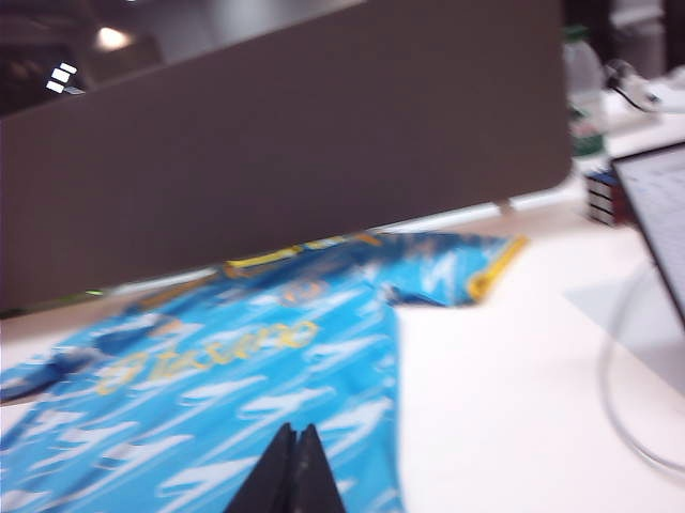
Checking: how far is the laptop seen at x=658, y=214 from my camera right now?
37.2 cm
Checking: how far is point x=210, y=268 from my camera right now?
86.3 cm
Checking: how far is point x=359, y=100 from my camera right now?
68.2 cm
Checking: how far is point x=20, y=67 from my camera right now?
329.5 cm
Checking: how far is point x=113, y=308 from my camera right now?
83.0 cm
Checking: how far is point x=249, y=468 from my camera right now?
40.2 cm
